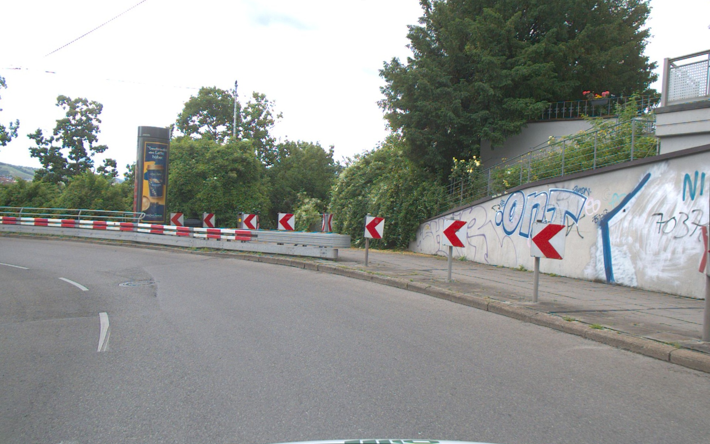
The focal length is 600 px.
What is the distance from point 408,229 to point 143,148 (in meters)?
13.3

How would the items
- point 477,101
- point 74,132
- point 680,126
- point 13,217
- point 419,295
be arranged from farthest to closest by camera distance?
1. point 74,132
2. point 13,217
3. point 477,101
4. point 680,126
5. point 419,295

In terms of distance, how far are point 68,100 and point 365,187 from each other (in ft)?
83.9

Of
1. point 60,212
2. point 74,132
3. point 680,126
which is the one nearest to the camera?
point 680,126

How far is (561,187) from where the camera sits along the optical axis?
559 inches

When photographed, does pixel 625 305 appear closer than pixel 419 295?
Yes

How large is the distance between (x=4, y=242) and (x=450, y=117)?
761 inches

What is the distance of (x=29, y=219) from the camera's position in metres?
28.0

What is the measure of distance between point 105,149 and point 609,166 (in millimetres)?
36250

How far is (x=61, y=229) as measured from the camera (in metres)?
27.1

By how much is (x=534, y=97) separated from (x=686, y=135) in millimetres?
7909

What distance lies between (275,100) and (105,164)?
13.2 m

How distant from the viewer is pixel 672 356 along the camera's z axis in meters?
6.18

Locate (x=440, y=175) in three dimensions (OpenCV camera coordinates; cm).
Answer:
(308, -157, 2299)

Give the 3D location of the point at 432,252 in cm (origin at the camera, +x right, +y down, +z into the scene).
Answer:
(237, 108, 1975)

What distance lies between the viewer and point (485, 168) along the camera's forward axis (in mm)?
20533

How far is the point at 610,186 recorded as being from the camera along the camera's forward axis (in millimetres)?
12769

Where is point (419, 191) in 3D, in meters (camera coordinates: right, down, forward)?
(2.01, -0.89, 20.45)

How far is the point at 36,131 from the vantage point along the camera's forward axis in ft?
128

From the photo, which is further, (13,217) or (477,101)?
(13,217)

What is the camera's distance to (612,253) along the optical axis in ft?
40.7

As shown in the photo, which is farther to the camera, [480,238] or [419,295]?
[480,238]

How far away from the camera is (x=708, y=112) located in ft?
37.1
